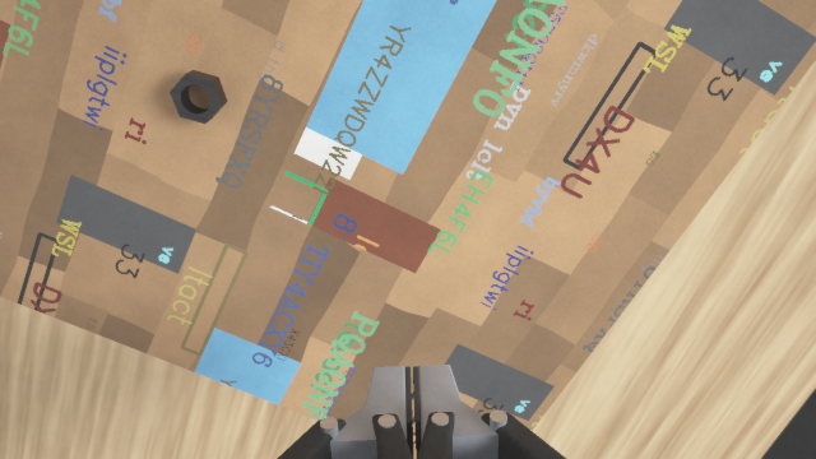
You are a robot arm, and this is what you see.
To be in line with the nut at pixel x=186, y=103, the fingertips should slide 3.2 inches left.
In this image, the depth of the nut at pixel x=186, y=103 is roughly 8.5 inches.
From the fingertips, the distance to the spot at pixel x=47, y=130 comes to 6.6 inches.
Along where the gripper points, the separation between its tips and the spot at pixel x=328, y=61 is 2.9 inches.
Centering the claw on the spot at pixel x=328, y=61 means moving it 1.1 inches left and 3.5 inches up.
